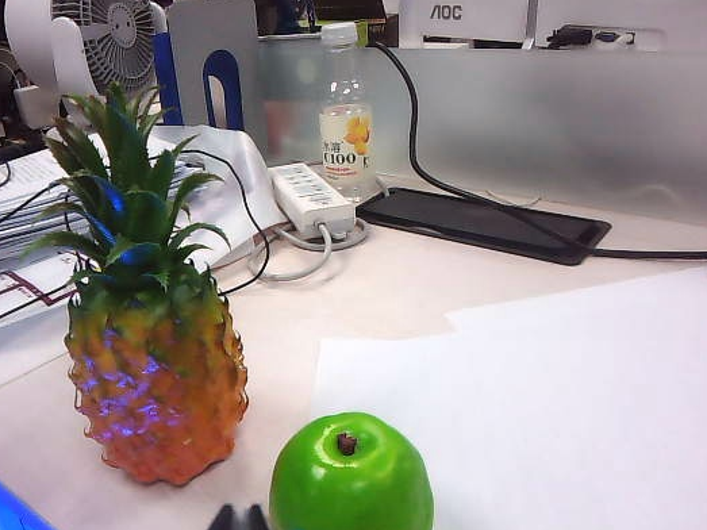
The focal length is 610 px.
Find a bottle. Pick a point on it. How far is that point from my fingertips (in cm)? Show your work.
Where the fingertips would meet: pixel (239, 513), depth ≈ 9.6 cm
Bottle: pixel (345, 116), depth ≈ 70.9 cm
Ahead = object depth - fingertip depth = 70.9 - 9.6 = 61.3 cm
Right of the fingertips ≈ 6.5 cm
Down from the fingertips ≈ -21.8 cm
Total distance = sqrt(ahead^2 + right^2 + down^2) = sqrt(61.3^2 + 6.5^2 + (-21.8)^2) = 65.4 cm
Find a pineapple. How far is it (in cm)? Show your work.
Location: (158, 373)
Opposite edges: (109, 89), (165, 480)
Size in pixels = sqrt((165 - 109)^2 + (480 - 89)^2) = 395 px
Physical size ≈ 21.5 cm
Distance from the camera = focal length * physical size / size in pixels = 610 * 21.5 / 395 = 33.2 cm
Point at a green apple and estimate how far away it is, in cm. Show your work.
Location: (350, 502)
Opposite edges: (269, 503), (433, 503)
Size in pixels = 433 - 269 = 164 px
Physical size ≈ 7.6 cm
Distance from the camera = focal length * physical size / size in pixels = 610 * 7.6 / 164 = 28.3 cm
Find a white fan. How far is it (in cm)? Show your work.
Location: (83, 22)
Opposite edges: (14, 53), (158, 6)
Size in pixels = sqrt((158 - 14)^2 + (53 - 6)^2) = 151 px
Physical size ≈ 23.1 cm
Distance from the camera = focal length * physical size / size in pixels = 610 * 23.1 / 151 = 93.3 cm
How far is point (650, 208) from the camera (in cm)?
64.7
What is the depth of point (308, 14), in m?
0.97
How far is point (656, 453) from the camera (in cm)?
35.4
